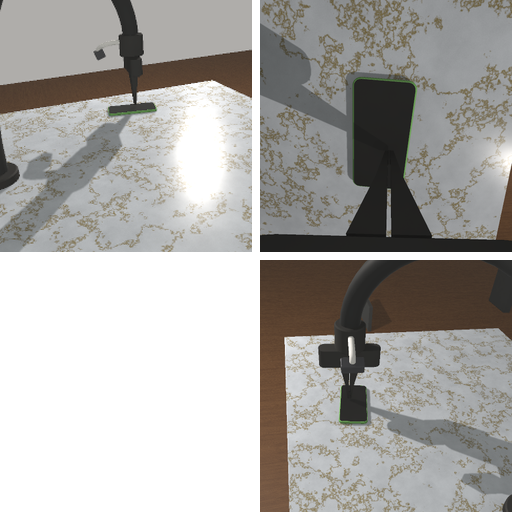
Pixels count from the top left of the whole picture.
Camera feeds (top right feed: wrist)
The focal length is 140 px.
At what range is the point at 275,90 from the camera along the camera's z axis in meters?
0.172

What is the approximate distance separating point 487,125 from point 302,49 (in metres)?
0.233

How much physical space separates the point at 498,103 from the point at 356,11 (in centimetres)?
18.5

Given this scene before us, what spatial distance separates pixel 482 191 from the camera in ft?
0.688

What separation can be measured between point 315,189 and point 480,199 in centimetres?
25.2

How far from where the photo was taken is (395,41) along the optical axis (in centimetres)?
15.0

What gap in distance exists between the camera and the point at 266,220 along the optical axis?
0.817 feet

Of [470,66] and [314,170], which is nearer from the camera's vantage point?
[470,66]

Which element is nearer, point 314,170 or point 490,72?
point 490,72

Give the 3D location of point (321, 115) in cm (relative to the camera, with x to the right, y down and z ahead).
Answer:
(-8.2, -1.3, 18.0)

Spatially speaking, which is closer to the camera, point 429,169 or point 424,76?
point 424,76

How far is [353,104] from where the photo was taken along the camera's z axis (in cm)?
16.5

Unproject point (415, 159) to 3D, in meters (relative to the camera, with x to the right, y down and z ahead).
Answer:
(0.040, 0.047, 0.196)

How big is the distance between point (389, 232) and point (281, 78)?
283mm

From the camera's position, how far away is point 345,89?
6.63 inches

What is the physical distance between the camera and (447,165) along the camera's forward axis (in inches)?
7.76

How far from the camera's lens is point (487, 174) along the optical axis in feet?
0.654

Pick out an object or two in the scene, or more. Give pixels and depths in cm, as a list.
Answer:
- phone (381, 125): 17.3 cm
